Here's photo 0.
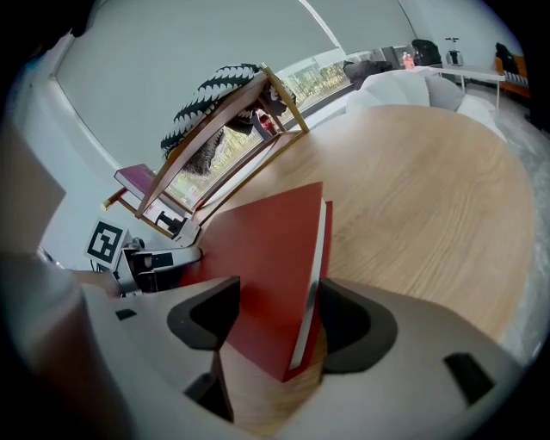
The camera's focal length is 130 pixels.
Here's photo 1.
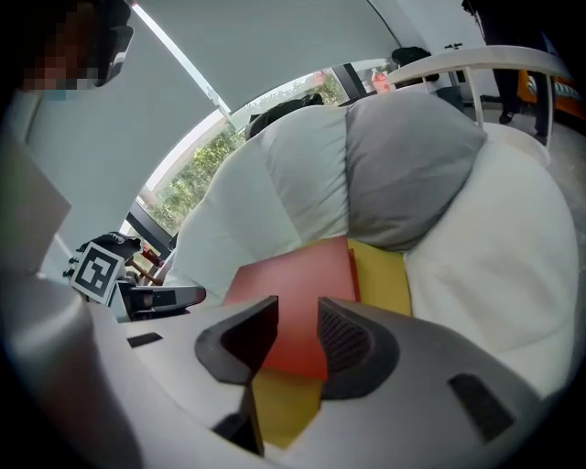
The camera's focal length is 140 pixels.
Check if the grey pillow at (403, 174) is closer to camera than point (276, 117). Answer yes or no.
yes
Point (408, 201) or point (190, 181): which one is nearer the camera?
point (408, 201)
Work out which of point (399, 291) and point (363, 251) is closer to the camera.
point (399, 291)
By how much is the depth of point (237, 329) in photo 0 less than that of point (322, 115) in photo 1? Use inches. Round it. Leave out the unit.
7
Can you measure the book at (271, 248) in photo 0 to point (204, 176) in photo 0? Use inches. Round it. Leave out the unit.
26
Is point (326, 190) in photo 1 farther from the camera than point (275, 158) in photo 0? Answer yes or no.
no
